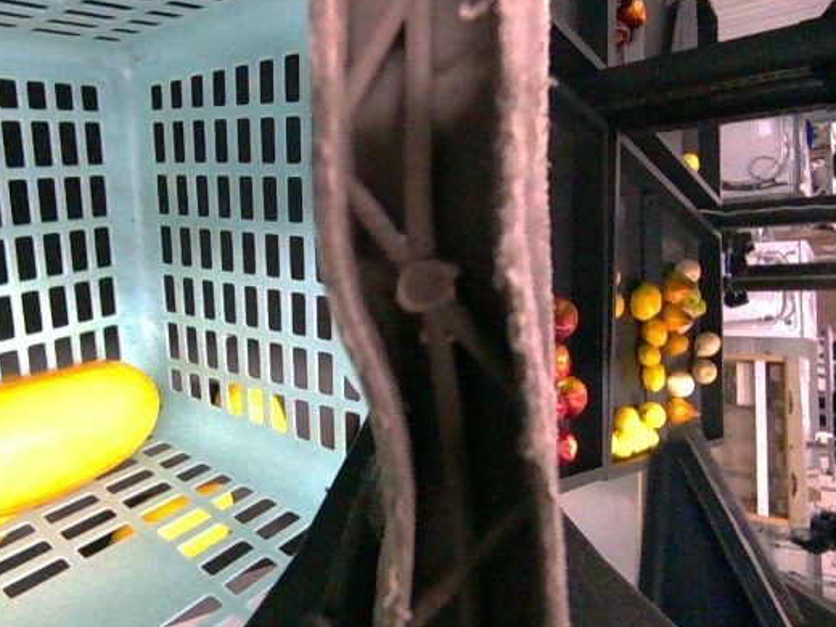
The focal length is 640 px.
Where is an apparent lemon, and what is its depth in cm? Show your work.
Position in the image: (26, 433)
Edge pixels: (10, 378), (56, 499)
Size in the image = √((56 − 10)² + (499 − 378)²) = 129 px
Actual size ≈ 5.8 cm
Distance from the camera = focal length × actual size ÷ size in the image = 640 × 5.8 ÷ 129 = 28.8 cm
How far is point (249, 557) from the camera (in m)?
0.260
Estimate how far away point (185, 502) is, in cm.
29.7
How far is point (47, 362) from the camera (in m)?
0.312
